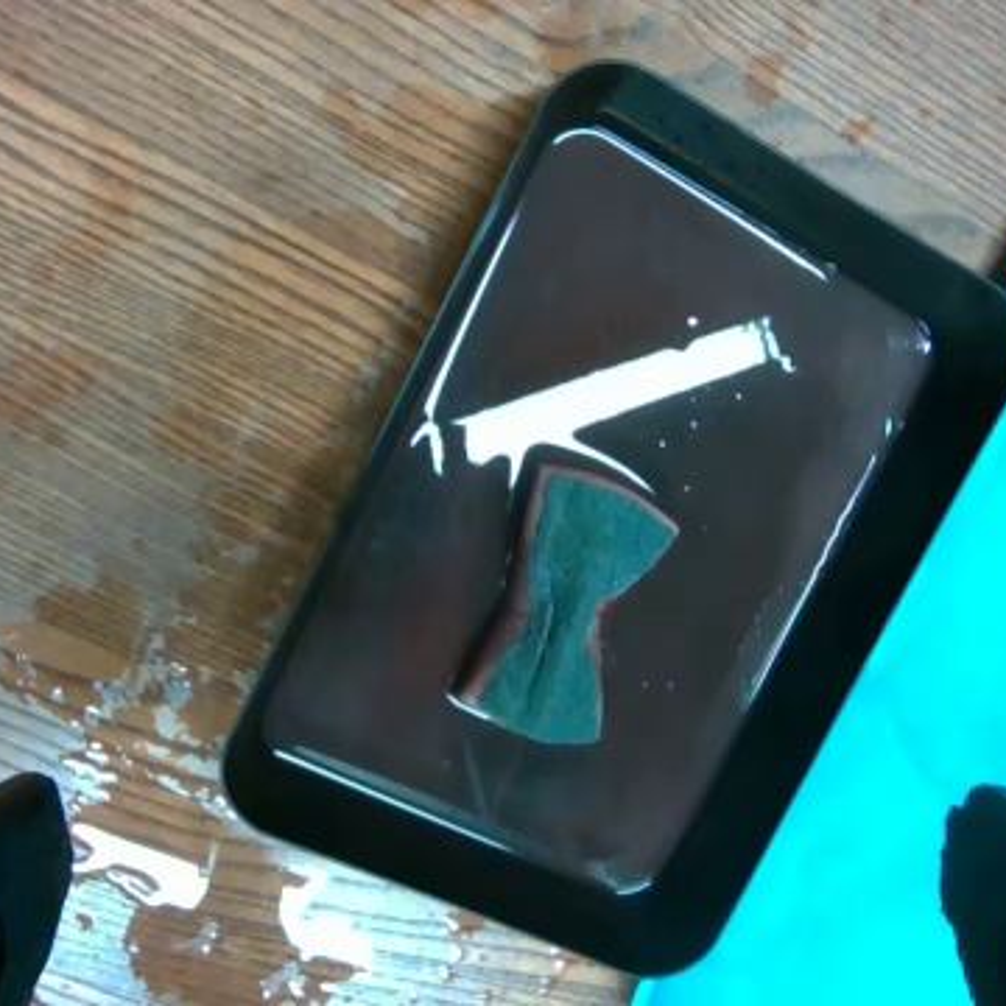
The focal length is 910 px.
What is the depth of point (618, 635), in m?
0.34
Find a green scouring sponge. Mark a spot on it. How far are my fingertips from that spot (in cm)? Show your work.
Where the fingertips would meet: pixel (500, 826), depth ≈ 9.5 cm
Green scouring sponge: pixel (596, 540), depth ≈ 30.8 cm
Forward = object depth − fingertip depth = 30.8 − 9.5 = 21.3 cm
Right of the fingertips ≈ 3.0 cm
Down from the fingertips ≈ -2.2 cm
Distance = √(forward² + right² + down²) = √(21.3² + 3.0² + (-2.2)²) = 21.6 cm
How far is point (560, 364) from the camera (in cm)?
32.5
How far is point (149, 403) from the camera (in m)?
0.31
